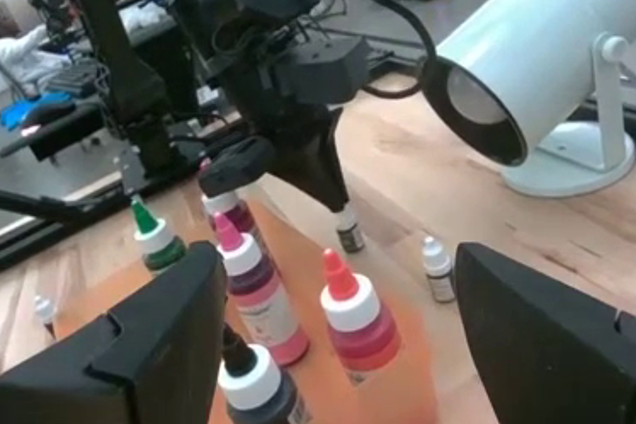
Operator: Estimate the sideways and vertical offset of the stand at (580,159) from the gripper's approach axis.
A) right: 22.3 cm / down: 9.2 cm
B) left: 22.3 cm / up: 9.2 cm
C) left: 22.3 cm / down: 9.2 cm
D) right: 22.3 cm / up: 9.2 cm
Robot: A) right: 22.3 cm / down: 9.2 cm
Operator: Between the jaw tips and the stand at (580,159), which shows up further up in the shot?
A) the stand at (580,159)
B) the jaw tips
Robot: A) the stand at (580,159)
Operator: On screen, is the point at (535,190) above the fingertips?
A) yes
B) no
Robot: A) yes
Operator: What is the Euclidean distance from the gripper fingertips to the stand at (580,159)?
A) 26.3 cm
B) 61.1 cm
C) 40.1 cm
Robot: C) 40.1 cm
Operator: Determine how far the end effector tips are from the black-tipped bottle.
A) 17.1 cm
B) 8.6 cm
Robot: A) 17.1 cm
